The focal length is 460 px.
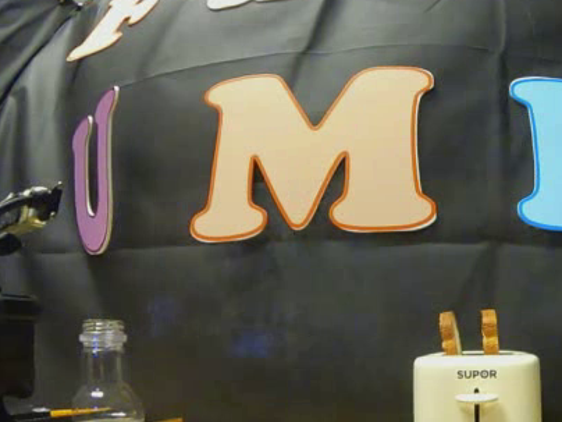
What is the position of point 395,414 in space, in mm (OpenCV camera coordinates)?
(154, 333, 562)

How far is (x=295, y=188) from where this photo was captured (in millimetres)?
674

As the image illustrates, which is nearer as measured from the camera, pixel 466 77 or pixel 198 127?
pixel 466 77

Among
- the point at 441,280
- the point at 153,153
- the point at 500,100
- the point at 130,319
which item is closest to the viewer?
the point at 441,280

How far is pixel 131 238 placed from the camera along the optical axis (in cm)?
75.8

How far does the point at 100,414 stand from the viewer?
0.962 feet

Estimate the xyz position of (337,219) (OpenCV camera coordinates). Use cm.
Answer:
(8.2, 1.5, 64.6)

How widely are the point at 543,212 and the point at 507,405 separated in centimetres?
36.8

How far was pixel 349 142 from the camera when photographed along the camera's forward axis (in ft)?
2.224

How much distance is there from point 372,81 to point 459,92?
14.3 cm

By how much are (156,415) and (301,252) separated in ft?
1.353

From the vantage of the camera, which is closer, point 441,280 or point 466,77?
point 441,280

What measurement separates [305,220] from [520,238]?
315 mm

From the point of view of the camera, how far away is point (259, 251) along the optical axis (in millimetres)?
669

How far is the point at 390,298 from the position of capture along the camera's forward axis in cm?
59.7

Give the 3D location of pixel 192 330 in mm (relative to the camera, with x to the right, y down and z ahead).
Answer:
(-150, 201, 686)

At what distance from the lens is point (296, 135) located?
0.703m

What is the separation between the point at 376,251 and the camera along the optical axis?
61.9cm

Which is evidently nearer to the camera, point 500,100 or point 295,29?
point 500,100

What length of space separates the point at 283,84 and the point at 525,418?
2.215 ft

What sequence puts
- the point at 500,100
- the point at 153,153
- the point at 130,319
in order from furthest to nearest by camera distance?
the point at 153,153 > the point at 130,319 > the point at 500,100

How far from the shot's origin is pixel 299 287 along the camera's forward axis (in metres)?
0.639

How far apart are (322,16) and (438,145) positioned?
0.415m
